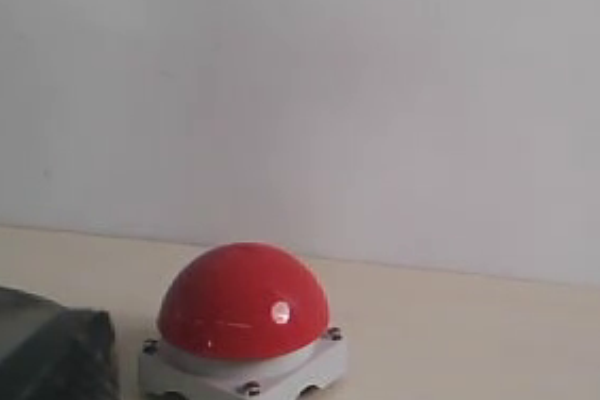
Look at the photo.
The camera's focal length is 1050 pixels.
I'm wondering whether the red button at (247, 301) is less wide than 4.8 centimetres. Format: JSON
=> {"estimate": false}
